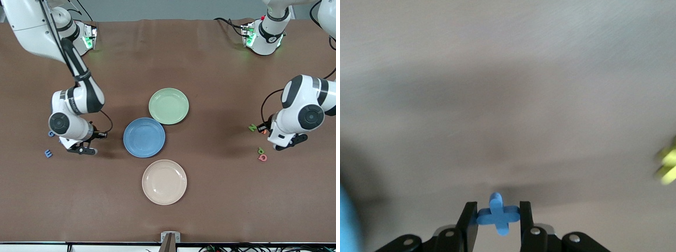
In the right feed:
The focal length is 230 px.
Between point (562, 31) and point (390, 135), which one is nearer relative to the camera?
point (562, 31)

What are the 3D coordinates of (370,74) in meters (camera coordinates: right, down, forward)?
(-0.094, -0.035, 0.155)

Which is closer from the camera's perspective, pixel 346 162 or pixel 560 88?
pixel 560 88

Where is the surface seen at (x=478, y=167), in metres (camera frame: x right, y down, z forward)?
(-0.022, 0.032, 0.173)

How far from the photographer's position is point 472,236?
0.450ft

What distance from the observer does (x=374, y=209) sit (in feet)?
0.612

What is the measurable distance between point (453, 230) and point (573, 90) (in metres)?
0.114

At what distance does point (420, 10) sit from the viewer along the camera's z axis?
143 mm

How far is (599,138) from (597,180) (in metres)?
0.035

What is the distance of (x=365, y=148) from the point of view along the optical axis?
0.560 feet

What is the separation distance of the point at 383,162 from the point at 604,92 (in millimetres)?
172

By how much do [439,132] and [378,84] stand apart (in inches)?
2.08

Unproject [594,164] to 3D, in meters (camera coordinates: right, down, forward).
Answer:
(0.066, 0.030, 0.169)

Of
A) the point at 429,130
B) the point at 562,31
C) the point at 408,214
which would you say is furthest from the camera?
the point at 408,214

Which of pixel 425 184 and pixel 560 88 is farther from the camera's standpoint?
pixel 425 184

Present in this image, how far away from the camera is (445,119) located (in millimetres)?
163

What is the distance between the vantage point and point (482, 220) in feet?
0.490

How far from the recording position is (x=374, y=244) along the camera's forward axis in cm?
19.7

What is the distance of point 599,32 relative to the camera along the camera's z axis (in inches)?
5.63

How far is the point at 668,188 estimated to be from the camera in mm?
173

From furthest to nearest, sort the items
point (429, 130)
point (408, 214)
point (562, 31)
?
point (408, 214) > point (429, 130) > point (562, 31)

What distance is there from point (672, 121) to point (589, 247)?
11.6 cm
